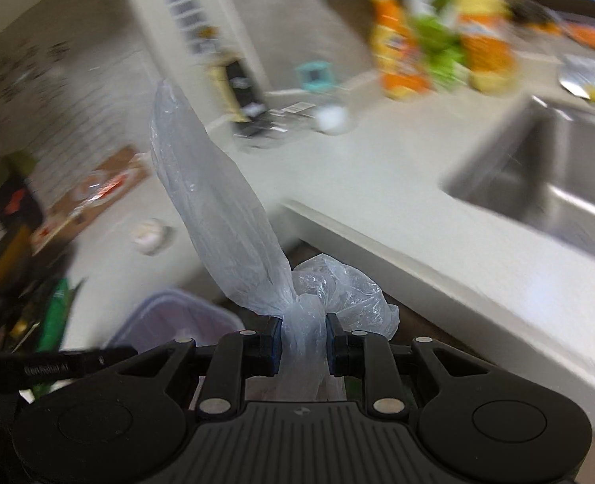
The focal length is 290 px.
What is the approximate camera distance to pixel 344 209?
0.30m

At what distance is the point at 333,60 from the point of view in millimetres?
442

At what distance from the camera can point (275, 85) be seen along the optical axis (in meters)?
0.61

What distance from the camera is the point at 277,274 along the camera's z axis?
12.2 centimetres

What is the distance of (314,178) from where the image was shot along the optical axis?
366 mm

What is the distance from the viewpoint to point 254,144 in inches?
21.38

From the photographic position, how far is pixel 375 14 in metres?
0.42

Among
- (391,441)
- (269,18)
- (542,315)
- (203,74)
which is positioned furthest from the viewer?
(203,74)

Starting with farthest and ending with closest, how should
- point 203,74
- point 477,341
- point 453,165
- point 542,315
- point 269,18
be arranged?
point 203,74, point 269,18, point 453,165, point 477,341, point 542,315

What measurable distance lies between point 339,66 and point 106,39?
2.085 ft

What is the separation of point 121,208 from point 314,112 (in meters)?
0.49

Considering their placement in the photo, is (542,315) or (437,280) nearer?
(542,315)

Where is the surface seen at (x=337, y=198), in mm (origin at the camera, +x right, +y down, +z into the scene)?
(43, -47, 318)

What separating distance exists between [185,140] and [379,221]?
205mm

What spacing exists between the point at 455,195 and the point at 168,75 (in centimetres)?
63.3

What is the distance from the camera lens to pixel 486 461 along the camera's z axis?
34mm

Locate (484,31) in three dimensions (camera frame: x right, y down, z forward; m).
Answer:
(0.308, -0.352, 0.325)

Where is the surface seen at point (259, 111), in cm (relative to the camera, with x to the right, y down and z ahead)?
(-8.0, -27.7, 58.9)

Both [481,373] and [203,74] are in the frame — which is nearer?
[481,373]

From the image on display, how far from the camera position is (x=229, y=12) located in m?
0.52

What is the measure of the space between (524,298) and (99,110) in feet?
3.00

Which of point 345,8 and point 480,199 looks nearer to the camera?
point 480,199

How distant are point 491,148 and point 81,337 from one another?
0.61 metres
